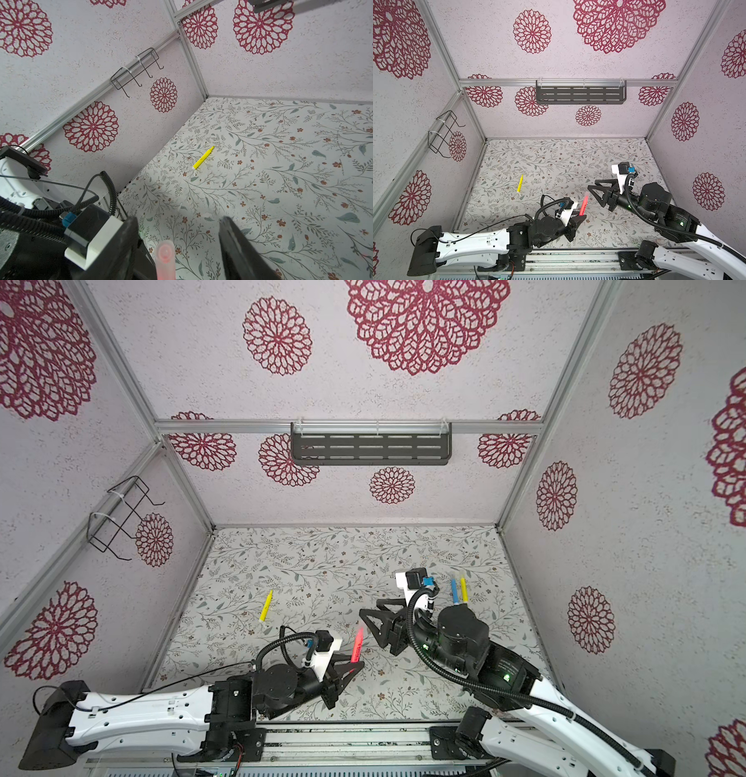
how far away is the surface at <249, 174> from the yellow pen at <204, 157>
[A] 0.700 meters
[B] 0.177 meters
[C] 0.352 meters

B

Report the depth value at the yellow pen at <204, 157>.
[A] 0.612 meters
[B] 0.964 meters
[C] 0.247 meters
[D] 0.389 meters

A

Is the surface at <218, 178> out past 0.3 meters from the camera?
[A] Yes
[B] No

A

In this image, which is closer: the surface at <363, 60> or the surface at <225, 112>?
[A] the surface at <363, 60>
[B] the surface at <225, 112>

A

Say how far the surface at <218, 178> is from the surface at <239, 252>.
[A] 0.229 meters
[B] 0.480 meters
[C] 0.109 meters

B

